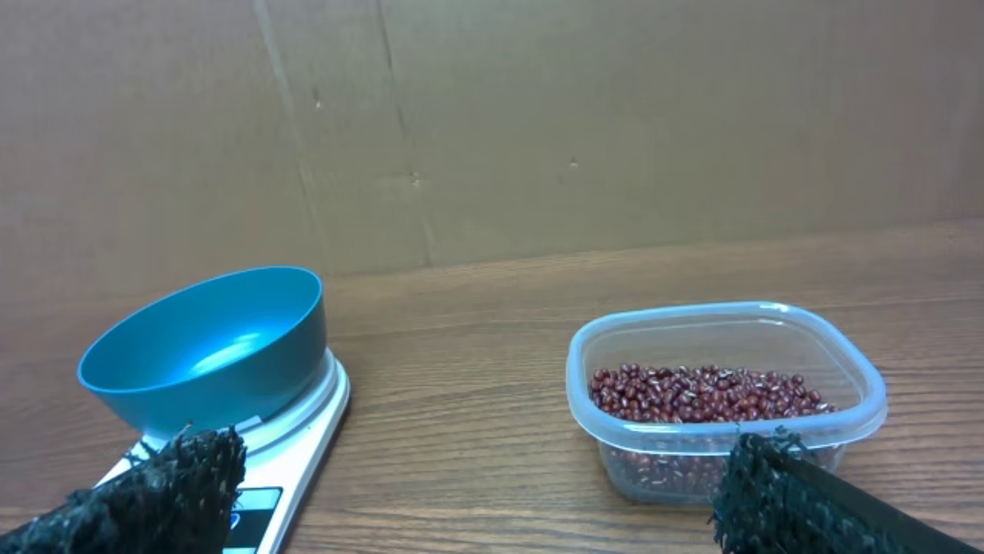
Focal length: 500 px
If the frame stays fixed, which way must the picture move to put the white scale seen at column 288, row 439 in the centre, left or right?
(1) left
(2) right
2
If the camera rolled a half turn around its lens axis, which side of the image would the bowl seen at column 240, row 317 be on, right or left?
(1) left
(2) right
2
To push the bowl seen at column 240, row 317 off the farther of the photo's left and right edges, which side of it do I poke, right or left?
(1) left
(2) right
1
